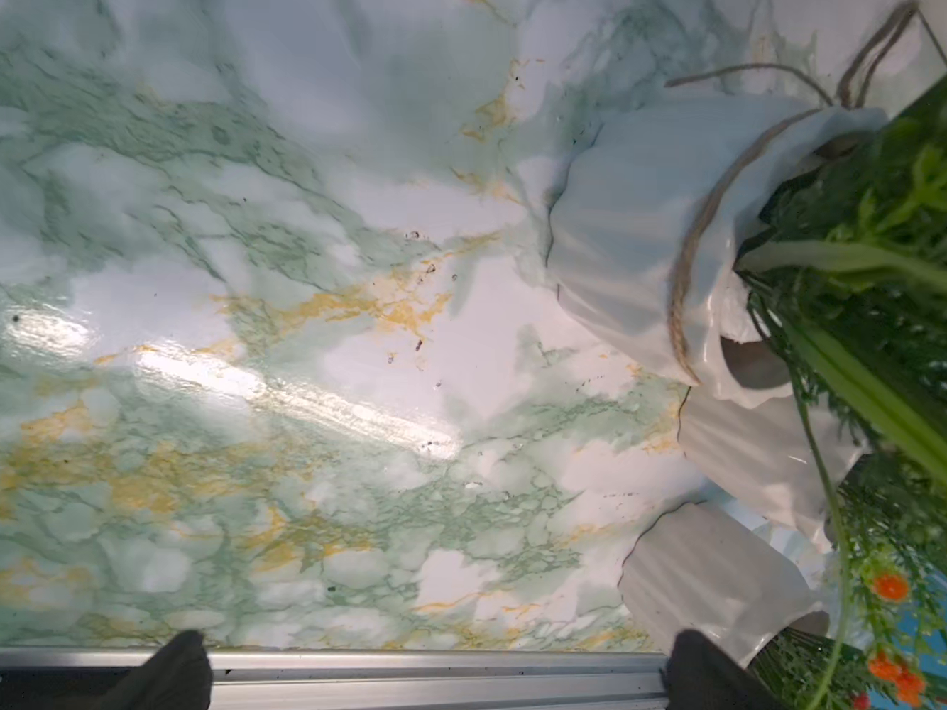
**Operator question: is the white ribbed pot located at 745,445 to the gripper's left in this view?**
no

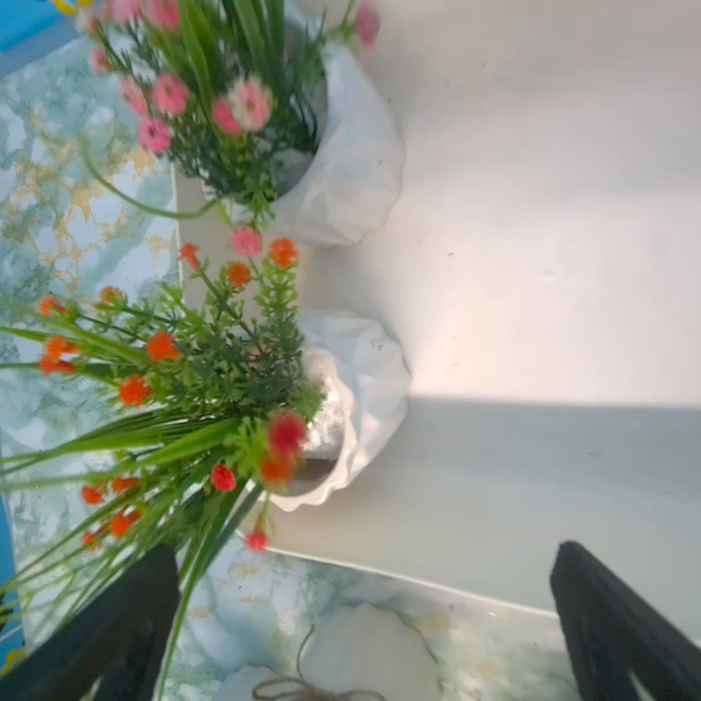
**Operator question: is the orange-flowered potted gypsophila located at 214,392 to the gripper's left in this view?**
yes

